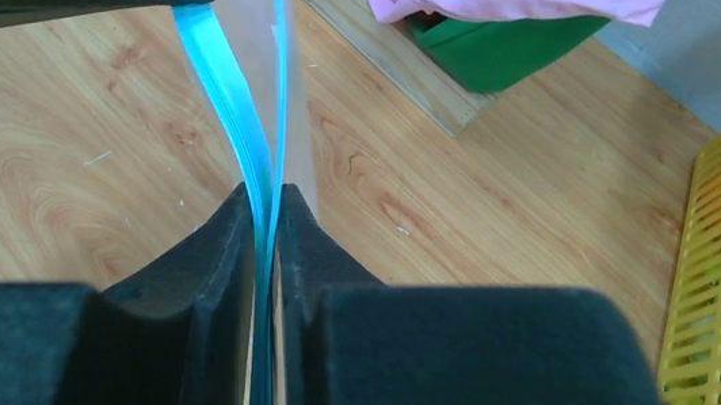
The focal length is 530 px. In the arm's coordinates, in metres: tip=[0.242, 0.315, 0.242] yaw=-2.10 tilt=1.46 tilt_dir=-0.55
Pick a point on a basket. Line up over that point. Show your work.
Basket: pixel (693, 367)
Spot straight below the gripper: (267, 197)
Offset right in the picture: about 0.316 m
Offset up in the picture: about -0.006 m
Picture right, in the arm's axes = (cos(yaw), sin(yaw)) = (cos(-2.10), sin(-2.10)) = (-0.505, -0.863)
Picture up, in the arm's axes = (-sin(yaw), cos(yaw)) = (0.863, -0.505)
Move = offset right * picture right + offset up * picture up = 0.316 * (-0.505, -0.863) + (-0.006) * (0.863, -0.505) = (-0.165, -0.270) m
Goal = tip + move = (0.242, 0.315) + (-0.165, -0.270) = (0.077, 0.045) m
Length of the move = sqrt((-0.165)^2 + (-0.270)^2) = 0.316 m
Lined up already (within 0.02 m)? 0.316 >= 0.02, so no
